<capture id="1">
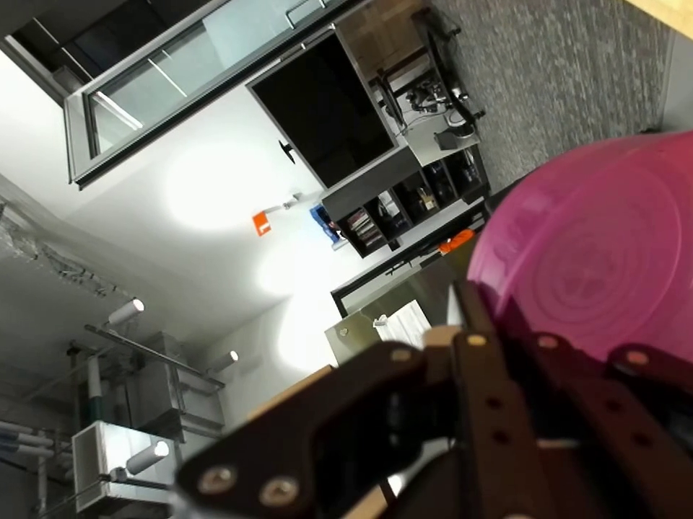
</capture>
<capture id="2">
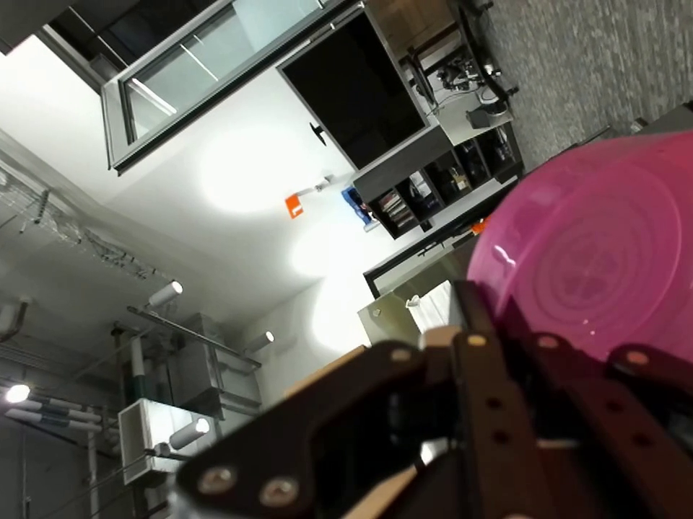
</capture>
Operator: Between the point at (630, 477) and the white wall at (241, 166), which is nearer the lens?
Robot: point at (630, 477)
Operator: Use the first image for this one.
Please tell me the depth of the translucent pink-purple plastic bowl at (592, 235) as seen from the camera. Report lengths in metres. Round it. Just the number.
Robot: 0.2
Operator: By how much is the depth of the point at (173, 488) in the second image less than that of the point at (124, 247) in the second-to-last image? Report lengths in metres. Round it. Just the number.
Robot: 5.3
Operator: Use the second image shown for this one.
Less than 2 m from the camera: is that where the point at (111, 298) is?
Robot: No.
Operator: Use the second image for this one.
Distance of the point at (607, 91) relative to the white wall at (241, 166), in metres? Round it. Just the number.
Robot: 3.3
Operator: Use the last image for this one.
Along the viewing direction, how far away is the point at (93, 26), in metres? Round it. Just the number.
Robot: 4.8
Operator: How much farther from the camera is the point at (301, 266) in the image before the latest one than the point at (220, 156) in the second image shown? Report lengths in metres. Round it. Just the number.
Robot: 1.3
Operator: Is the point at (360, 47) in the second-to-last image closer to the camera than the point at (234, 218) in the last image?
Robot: Yes.
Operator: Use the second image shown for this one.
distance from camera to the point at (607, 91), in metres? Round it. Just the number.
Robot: 2.9
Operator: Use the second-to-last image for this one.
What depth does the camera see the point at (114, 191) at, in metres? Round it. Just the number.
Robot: 4.9
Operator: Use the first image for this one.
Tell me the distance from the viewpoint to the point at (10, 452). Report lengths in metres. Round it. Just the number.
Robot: 4.9
